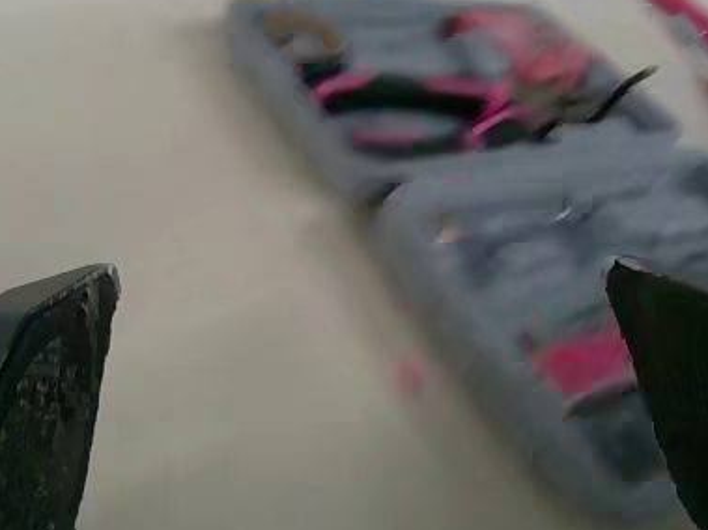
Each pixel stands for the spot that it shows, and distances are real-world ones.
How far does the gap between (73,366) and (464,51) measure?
29.0 centimetres

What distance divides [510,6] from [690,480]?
0.339 metres

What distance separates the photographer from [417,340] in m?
0.215

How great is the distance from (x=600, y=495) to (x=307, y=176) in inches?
5.25

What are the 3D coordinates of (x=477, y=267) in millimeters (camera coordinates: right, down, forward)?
(37, 1, 228)

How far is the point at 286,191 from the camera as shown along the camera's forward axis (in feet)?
0.792

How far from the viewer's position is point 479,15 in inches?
14.29

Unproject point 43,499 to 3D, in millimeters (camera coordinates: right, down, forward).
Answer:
(-31, 24, 73)

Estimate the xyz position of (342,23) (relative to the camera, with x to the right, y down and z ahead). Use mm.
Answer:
(-5, -107, 319)

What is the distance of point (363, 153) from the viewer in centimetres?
24.8

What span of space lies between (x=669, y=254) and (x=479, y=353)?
10.9 centimetres

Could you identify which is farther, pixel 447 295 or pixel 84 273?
pixel 447 295

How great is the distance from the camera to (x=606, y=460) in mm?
189

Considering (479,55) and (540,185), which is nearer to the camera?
(540,185)

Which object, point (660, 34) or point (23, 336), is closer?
point (23, 336)

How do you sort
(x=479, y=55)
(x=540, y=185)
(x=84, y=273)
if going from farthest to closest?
(x=479, y=55), (x=540, y=185), (x=84, y=273)

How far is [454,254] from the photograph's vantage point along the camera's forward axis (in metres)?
0.227

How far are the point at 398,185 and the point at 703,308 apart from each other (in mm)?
163

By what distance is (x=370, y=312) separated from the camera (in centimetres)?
21.7

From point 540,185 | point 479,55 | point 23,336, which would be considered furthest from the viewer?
point 479,55

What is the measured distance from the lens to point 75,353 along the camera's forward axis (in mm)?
85

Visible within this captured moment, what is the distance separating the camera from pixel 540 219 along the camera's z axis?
258 mm

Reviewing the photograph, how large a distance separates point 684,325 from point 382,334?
0.127m
